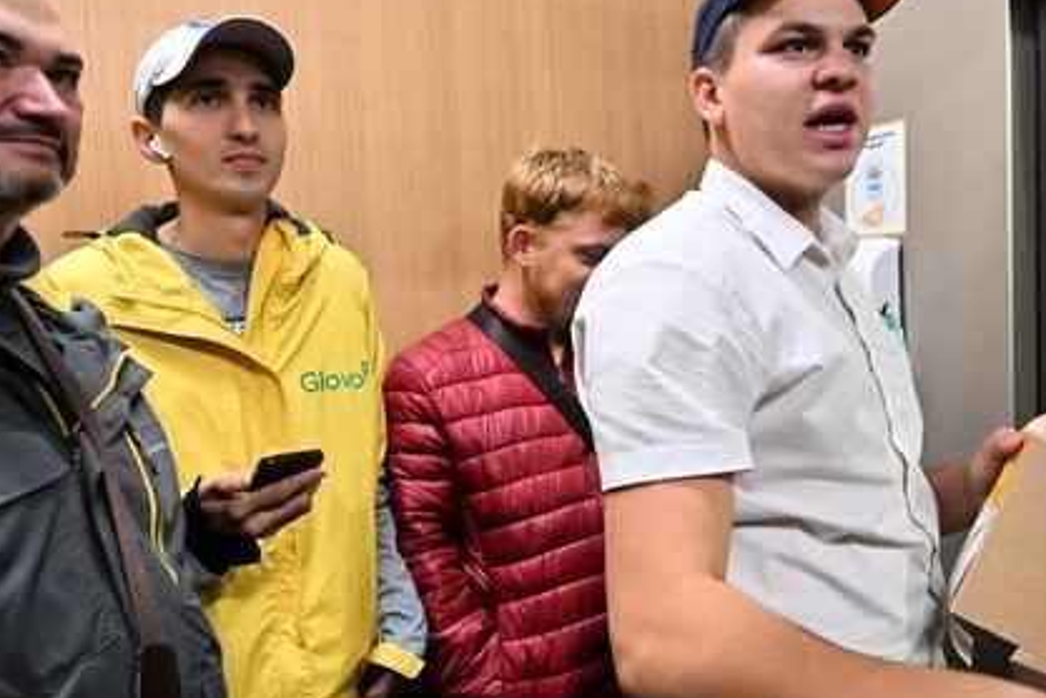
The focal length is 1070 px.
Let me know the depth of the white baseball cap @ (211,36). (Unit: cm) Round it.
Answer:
131 centimeters or so.
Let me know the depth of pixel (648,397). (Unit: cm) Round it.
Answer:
81 centimeters or so.
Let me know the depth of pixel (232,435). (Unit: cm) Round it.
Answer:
130 centimeters or so.
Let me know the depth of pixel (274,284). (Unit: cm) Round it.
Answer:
137 centimeters or so.
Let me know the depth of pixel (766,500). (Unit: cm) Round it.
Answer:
90 centimeters or so.
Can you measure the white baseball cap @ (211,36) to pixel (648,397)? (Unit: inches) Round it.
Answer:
The distance is about 33 inches.
